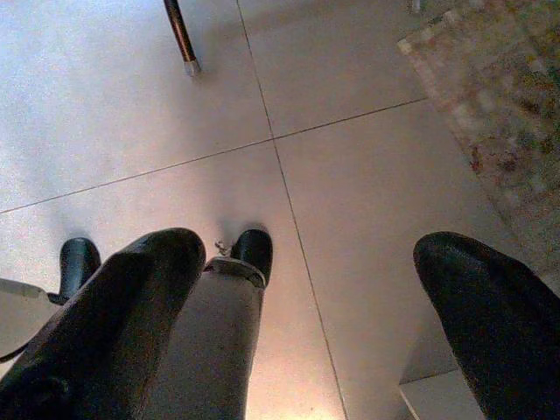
Measure pixel column 513, row 157 to pixel column 372, row 157, straight line.
(a) 38.0 centimeters
(b) 25.9 centimeters
b
Would you say pixel column 479, row 249 or pixel column 377, row 238 is farther from the camera?
(a) pixel column 479, row 249
(b) pixel column 377, row 238
b
What's the distance to pixel column 413, row 148 from the camera position?
(a) 114.1 centimeters
(b) 18.5 centimeters
(c) 62.2 centimeters
(d) 33.9 centimeters
c
Say which is nearer to the lens: pixel column 372, row 157 or pixel column 517, row 360.
(a) pixel column 517, row 360
(b) pixel column 372, row 157
a
depth of pixel column 514, row 361
(a) 4.5 centimeters
(b) 6.4 centimeters
b
Could you work out the distance between pixel column 479, row 249 and pixel column 413, row 148?
(a) 58.4 centimeters
(b) 31.5 centimeters
a
Depth of pixel column 513, row 157 from the viewer?
(a) 63.2 centimeters
(b) 105.5 centimeters
(c) 176.1 centimeters
(d) 37.9 centimeters
a
Give an estimate of the distance between pixel column 377, row 238 and pixel column 517, row 360.
(a) 56.5 centimeters
(b) 36.6 centimeters
a
